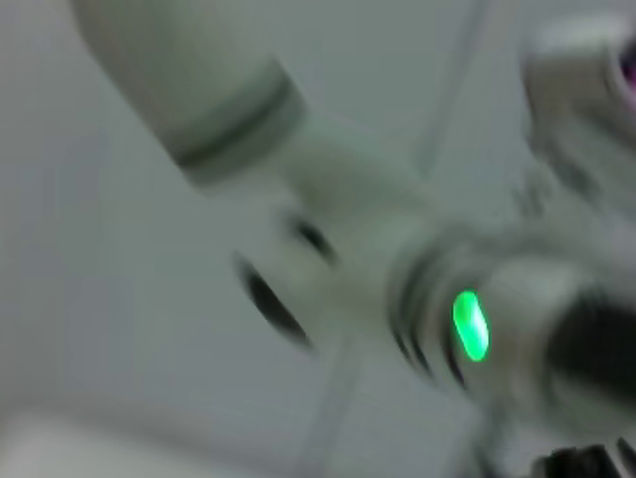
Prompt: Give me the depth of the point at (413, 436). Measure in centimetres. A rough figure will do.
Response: 73 centimetres

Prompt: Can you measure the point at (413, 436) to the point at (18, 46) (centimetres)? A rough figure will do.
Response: 36 centimetres

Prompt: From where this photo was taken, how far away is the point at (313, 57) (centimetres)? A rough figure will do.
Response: 68 centimetres

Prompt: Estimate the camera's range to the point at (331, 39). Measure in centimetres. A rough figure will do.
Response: 68 centimetres

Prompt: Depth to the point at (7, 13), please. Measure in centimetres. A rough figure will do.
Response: 67 centimetres

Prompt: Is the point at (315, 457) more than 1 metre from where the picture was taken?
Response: no

